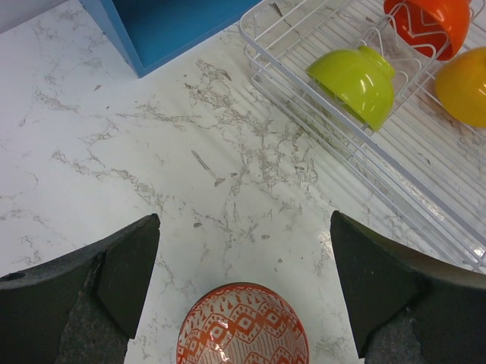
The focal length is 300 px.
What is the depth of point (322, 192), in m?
0.39
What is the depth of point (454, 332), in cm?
6.2
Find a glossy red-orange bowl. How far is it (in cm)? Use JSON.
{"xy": [443, 18], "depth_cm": 32.4}
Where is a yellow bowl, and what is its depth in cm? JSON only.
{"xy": [461, 79], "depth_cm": 37.3}
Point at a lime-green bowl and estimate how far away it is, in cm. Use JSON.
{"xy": [357, 76], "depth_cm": 30.3}
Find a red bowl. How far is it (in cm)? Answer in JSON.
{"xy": [241, 322], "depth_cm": 30.9}
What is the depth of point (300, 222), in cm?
37.5
